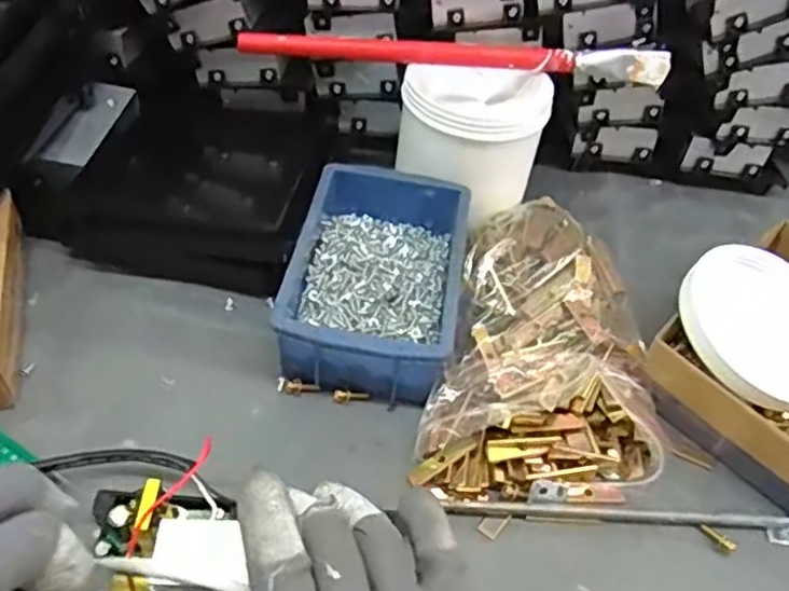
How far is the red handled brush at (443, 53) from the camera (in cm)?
45.5
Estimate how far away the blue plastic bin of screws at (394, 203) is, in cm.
41.4
